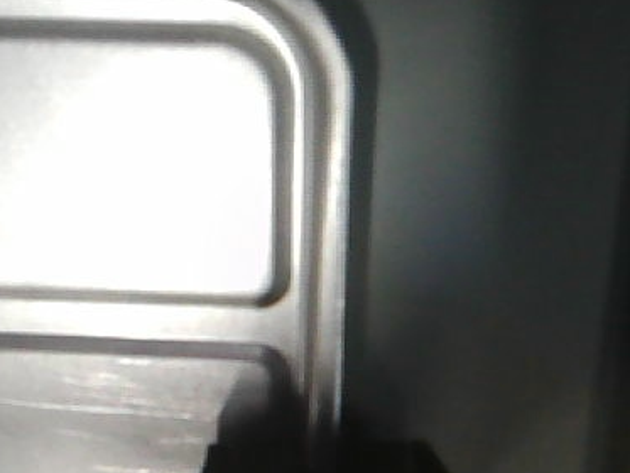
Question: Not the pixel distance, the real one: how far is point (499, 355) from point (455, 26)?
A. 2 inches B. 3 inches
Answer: A

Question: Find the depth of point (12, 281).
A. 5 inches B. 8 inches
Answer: A

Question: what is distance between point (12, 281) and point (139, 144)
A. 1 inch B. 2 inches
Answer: A

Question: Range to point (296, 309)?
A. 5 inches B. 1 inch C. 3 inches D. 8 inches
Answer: A

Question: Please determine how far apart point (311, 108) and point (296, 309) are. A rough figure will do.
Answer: 1 inch

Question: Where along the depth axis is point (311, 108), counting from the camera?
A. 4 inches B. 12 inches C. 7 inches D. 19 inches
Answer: A

